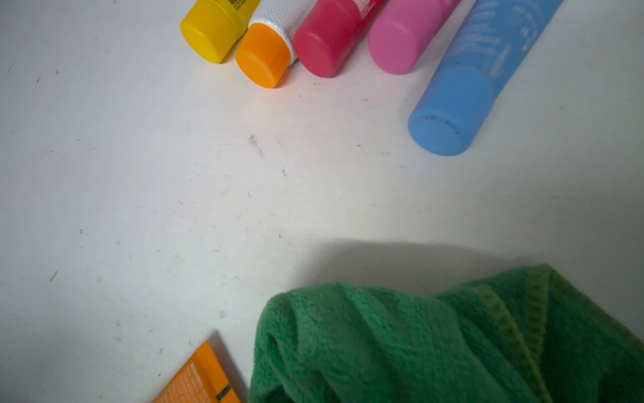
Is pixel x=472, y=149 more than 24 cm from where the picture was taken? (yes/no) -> No.
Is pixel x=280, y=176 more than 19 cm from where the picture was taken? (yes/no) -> No.
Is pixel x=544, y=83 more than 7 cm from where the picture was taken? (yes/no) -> Yes.
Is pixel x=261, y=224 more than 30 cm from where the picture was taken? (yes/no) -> No.
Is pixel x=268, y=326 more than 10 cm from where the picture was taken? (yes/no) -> No.
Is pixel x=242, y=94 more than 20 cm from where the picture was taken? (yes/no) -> No.
